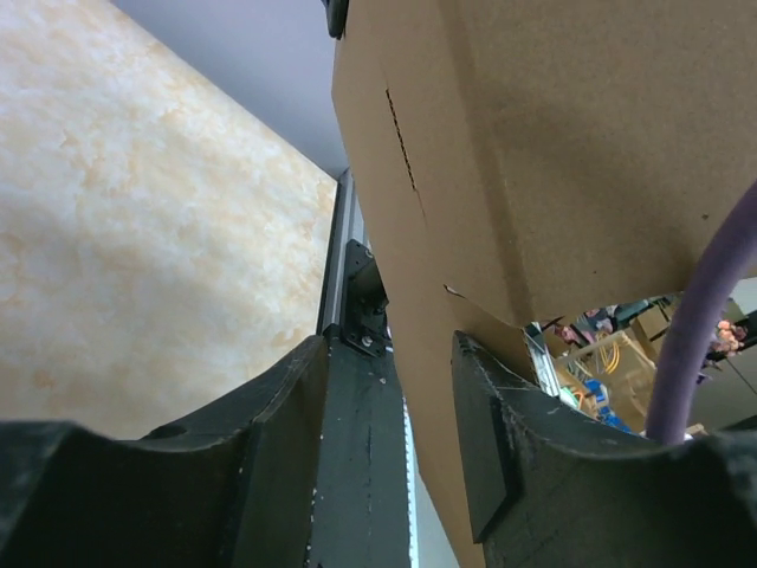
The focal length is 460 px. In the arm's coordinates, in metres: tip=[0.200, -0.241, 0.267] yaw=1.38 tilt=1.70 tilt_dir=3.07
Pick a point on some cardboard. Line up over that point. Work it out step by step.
Cardboard: at (552, 154)
Spot straight below the gripper: (387, 344)
Error right in the picture: about -0.019 m (measured parallel to the ground, though from here the point appears right of the landing spot)
Error up in the picture: about -0.010 m (measured parallel to the ground, though from here the point appears above the landing spot)
Picture right, in the arm's axes = (cos(yaw), sin(yaw)) = (cos(1.38), sin(1.38)) = (0.190, 0.982)
Picture up, in the arm's axes = (-sin(yaw), cos(yaw)) = (-0.982, 0.190)
Move = error right * picture right + error up * picture up = -0.019 * (0.190, 0.982) + (-0.010) * (-0.982, 0.190) = (0.006, -0.021) m
Goal = tip + move = (0.200, -0.241) + (0.006, -0.021) = (0.206, -0.262) m
Length of the move = sqrt(0.006^2 + (-0.021)^2) = 0.022 m
Lined up to begin with (within 0.02 m)? 0.022 >= 0.02, so no
